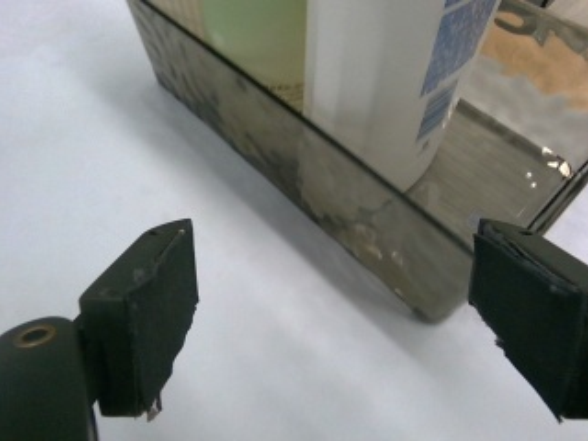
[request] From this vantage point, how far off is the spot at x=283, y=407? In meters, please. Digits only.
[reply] 0.184
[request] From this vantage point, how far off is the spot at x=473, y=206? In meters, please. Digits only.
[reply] 0.237
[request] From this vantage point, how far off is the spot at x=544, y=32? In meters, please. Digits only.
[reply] 0.216
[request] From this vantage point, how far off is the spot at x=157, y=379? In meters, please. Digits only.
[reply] 0.073
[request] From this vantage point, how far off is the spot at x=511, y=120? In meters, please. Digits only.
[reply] 0.262
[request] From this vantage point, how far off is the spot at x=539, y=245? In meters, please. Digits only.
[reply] 0.082
